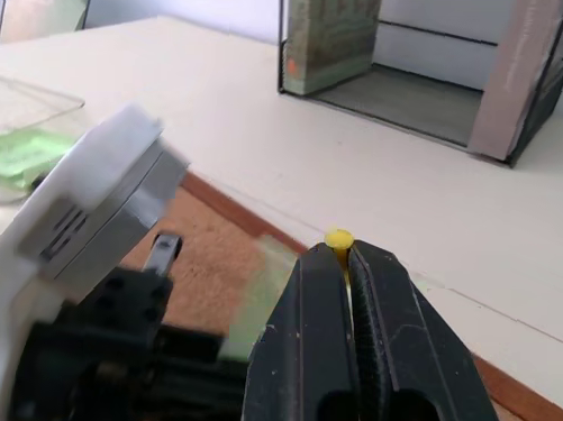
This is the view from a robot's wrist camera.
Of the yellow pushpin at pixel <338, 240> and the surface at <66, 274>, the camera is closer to the yellow pushpin at pixel <338, 240>.
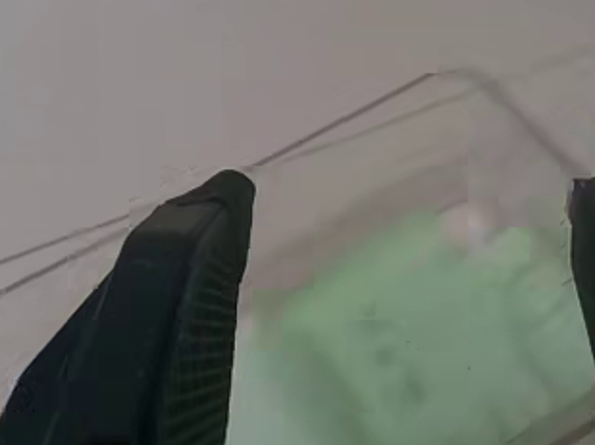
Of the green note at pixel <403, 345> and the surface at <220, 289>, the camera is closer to the surface at <220, 289>.
